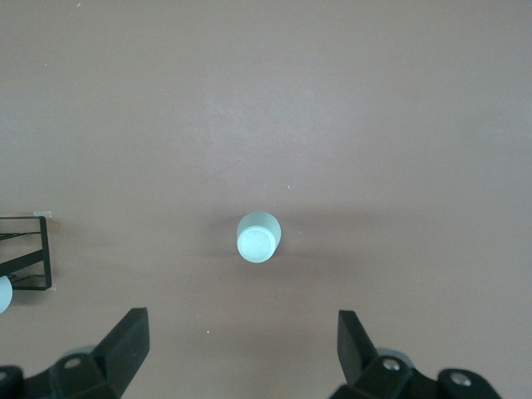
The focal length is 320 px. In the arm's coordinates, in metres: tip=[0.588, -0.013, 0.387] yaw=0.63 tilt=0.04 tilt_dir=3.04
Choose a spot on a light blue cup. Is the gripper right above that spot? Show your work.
Light blue cup: at (259, 228)
Where the gripper would land: (266, 218)
Gap right in the picture ≈ -0.008 m
Gap up in the picture ≈ -0.006 m
Picture right, in the arm's axes = (cos(yaw), sin(yaw)) = (cos(0.63), sin(0.63)) = (0.808, 0.589)
Picture up, in the arm's axes = (-sin(yaw), cos(yaw)) = (-0.589, 0.808)
Move = gap right × picture right + gap up × picture up = -0.008 × (0.808, 0.589) + (-0.006) × (-0.589, 0.808) = (-0.003, -0.010) m
New position = tip + move = (0.588, -0.013) + (-0.003, -0.010) = (0.585, -0.023) m
Length of the move = √((-0.003)² + (-0.010)²) = 0.010 m
Lined up (within 0.02 m)? 0.010 < 0.02, so yes
